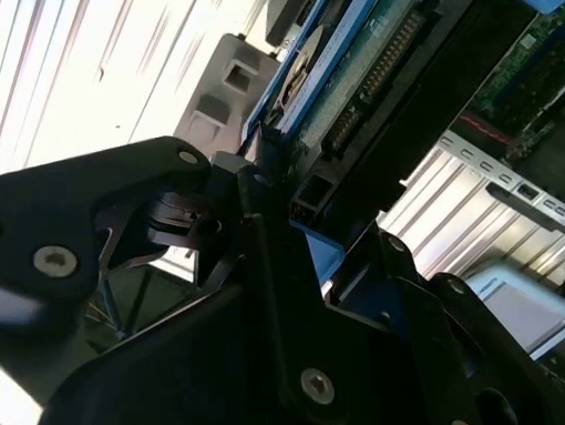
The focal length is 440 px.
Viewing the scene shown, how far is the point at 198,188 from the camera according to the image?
0.373ft

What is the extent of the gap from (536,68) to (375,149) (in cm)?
44.1

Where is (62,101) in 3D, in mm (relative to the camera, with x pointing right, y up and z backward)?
(-259, 130, -506)

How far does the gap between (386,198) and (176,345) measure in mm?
75

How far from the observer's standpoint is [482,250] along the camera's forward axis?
64.3 centimetres

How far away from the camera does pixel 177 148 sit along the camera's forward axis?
0.115 m

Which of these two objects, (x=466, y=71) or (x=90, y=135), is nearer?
(x=466, y=71)

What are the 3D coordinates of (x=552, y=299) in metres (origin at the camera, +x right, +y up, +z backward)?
(0.404, -0.129, -0.659)

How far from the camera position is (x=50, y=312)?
0.066 metres

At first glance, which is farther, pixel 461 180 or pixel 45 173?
pixel 461 180

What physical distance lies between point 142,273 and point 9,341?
1.755 meters

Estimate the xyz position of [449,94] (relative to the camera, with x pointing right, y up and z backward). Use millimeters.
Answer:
(42, 29, -109)

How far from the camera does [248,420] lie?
0.065m

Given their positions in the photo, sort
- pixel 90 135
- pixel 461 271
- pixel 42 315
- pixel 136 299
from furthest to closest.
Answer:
pixel 136 299, pixel 461 271, pixel 90 135, pixel 42 315

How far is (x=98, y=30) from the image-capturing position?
0.463 m

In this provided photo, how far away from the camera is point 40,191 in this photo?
81 millimetres

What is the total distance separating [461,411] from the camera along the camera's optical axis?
0.254 feet

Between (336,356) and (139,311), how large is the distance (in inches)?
66.25

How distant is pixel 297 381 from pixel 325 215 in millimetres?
66

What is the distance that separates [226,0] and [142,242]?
41.1 centimetres

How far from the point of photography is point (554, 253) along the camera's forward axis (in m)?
0.650

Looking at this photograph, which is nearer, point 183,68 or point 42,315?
point 42,315

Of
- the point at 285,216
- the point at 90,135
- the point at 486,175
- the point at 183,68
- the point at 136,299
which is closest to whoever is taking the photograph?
the point at 285,216
